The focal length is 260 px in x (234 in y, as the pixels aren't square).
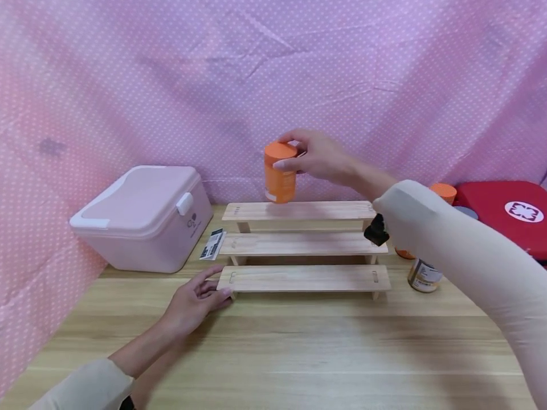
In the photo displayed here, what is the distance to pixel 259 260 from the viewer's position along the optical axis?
0.577m

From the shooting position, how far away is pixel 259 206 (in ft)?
1.703

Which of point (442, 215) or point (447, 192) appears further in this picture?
point (447, 192)

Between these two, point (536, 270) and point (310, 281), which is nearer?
point (536, 270)

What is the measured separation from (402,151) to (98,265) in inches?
27.33

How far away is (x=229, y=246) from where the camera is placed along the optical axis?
0.495 meters

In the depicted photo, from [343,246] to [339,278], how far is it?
0.063 m

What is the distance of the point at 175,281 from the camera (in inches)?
21.61

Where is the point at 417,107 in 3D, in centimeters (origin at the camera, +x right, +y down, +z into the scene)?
(28.5, -21.5, 49.2)

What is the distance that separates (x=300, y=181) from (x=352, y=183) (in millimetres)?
310

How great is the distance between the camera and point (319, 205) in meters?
0.490

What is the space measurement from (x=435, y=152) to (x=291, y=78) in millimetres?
363

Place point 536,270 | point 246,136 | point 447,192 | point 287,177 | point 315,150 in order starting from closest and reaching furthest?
point 536,270, point 315,150, point 287,177, point 447,192, point 246,136

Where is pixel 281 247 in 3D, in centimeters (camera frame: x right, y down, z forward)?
(1.4, 8.5, 48.1)

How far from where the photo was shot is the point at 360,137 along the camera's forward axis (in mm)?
529

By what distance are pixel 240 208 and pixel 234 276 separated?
5.52 inches

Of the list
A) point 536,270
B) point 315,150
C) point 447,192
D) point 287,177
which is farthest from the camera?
point 447,192

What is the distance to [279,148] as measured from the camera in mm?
411

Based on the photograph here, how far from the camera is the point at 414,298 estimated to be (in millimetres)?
430

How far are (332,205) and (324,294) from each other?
0.180 m

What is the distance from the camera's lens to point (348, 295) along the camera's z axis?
0.457 meters

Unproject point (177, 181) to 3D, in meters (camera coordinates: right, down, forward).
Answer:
(-0.190, -0.052, 0.565)

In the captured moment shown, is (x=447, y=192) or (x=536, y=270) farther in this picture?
(x=447, y=192)
